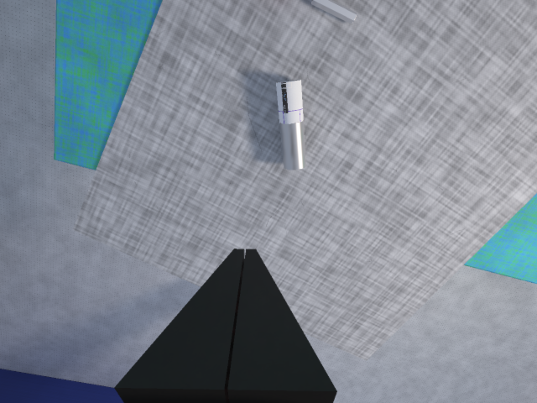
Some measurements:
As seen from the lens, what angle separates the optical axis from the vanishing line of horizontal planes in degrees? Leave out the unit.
66
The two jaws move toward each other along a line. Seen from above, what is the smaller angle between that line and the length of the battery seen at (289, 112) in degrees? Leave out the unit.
83
